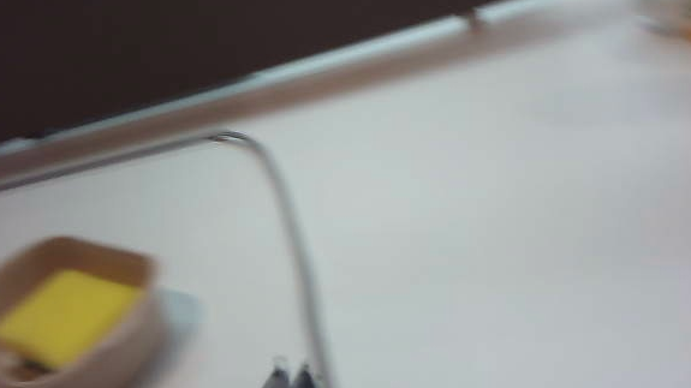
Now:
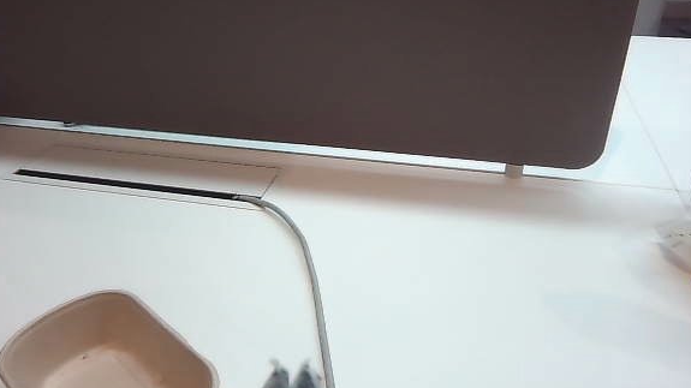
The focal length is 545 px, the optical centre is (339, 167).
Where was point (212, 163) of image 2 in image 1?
[175, 122]
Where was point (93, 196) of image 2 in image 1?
[63, 184]
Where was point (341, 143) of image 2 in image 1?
[292, 56]
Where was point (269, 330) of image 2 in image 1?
[232, 230]
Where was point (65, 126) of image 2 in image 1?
[40, 142]
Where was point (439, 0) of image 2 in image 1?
out of view
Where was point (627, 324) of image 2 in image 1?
[617, 100]
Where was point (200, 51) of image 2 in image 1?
[121, 7]
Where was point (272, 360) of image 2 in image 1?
[235, 253]
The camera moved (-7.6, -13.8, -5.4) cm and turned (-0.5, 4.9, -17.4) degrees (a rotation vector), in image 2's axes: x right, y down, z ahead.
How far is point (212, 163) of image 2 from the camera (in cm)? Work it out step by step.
In image 1: (175, 122)
Lens distortion: small
Without the rotation = (175, 122) rotated by (0.5, -4.9, 17.4) degrees = (146, 60)
Parallax in y = 60 - 163 = -103 px
Pixels from centre = 60 - 167 = -107 px
Depth = (focal length * move down - pixels from centre * move ahead) / parallax = (545 * (-13.8) - (-107) * (-5.4)) / (-103) = (-7521 - 577.8) / (-103) = -8098.8 / (-103) = 78.6 cm
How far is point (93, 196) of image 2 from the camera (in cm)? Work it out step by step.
In image 1: (63, 184)
Lens distortion: small
Without the rotation = (63, 184) rotated by (0.5, -4.9, 17.4) degrees = (11, 85)
Parallax in y = 85 - 196 = -111 px
Pixels from centre = 85 - 167 = -82 px
Depth = (focal length * move down - pixels from centre * move ahead) / parallax = (545 * (-13.8) - (-82) * (-5.4)) / (-111) = (-7521 - 442.8) / (-111) = -7963.8 / (-111) = 71.7 cm
